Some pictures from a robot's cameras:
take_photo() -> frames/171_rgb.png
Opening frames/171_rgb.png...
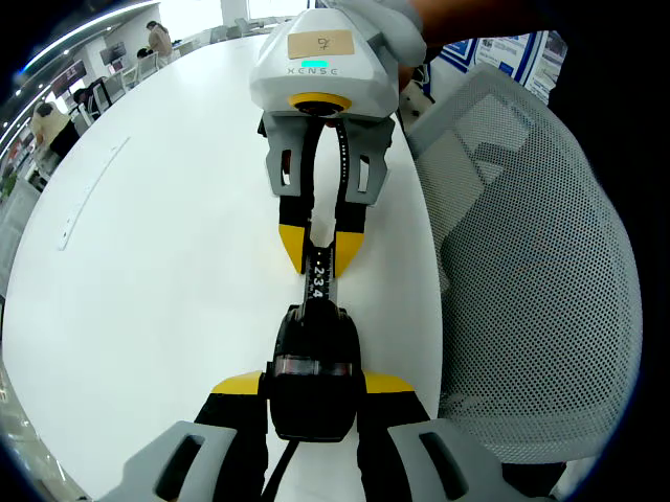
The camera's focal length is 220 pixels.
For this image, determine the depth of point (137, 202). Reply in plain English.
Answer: 23.2cm from the camera.
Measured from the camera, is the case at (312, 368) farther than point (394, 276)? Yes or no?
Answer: no
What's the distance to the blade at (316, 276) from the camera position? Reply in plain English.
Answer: I'd estimate 18.7cm.
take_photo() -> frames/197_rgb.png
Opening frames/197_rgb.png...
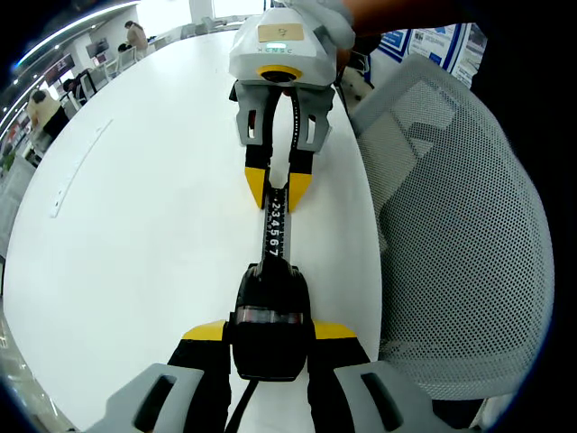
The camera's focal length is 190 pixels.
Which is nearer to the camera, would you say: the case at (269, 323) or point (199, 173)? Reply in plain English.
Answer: Should be the case at (269, 323).
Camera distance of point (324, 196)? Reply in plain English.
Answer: Approximately 22.3cm.
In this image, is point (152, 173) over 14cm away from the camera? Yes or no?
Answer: yes
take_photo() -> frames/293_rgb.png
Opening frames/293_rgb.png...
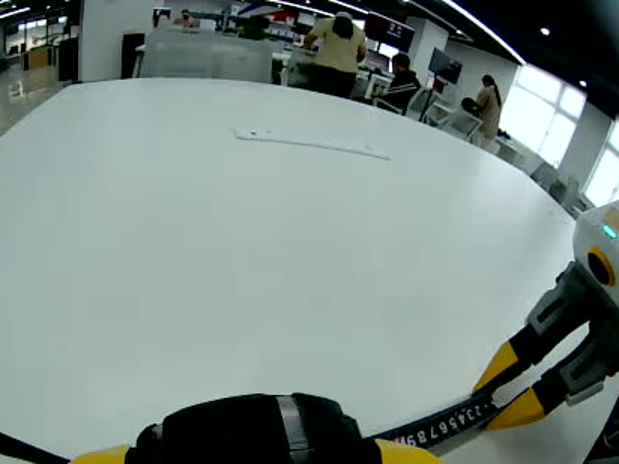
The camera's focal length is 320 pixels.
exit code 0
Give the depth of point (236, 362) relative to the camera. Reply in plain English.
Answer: Estimated at 17.7cm.
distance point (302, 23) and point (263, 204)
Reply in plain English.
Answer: ~646.8cm
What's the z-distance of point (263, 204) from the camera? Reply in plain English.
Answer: Point (263, 204) sits about 33.4cm away.
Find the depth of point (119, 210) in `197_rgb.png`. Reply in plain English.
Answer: Close to 20.8cm.
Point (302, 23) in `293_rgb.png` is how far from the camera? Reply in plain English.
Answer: That's 531.2cm.
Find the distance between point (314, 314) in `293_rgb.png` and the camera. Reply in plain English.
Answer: The camera is 22.8cm from point (314, 314) in `293_rgb.png`.
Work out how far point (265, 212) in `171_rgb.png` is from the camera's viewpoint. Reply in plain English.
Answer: About 22.5cm.
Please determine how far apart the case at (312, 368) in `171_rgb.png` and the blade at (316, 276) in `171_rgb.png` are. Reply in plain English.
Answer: The distance is about 10.3cm.
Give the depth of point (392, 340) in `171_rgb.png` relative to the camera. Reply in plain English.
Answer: I'd say 18.0cm.
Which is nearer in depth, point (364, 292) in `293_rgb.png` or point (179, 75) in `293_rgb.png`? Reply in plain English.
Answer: Point (364, 292) in `293_rgb.png` is closer.
